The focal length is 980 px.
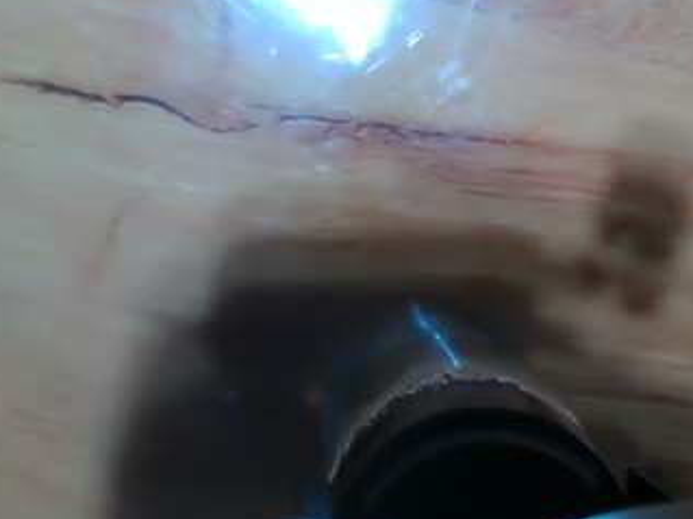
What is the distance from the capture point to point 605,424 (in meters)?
0.321

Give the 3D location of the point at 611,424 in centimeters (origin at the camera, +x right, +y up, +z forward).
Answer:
(8.6, -5.3, 32.1)

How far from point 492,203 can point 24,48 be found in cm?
15.0

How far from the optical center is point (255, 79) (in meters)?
0.298

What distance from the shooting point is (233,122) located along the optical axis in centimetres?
29.9

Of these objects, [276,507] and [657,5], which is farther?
[276,507]

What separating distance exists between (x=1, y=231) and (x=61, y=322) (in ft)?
0.111

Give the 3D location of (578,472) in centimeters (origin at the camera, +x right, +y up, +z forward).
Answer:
(4.6, -4.2, 19.5)

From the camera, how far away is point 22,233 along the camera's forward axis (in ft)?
0.991

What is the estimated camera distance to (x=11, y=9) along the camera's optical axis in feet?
0.954

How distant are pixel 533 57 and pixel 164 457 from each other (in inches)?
6.74

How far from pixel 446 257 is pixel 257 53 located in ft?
0.282

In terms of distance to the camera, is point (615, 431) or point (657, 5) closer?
point (657, 5)

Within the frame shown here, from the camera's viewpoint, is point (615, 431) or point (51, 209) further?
point (615, 431)

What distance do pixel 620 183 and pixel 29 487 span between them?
0.212 m

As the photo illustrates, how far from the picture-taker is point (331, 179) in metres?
0.304

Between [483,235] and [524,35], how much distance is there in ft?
0.203

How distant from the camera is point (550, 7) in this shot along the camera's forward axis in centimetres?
29.8

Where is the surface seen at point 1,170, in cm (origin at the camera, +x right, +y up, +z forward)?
(-10.6, 2.7, 29.8)

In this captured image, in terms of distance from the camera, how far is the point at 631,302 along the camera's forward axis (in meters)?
0.315

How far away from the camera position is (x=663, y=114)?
0.305m
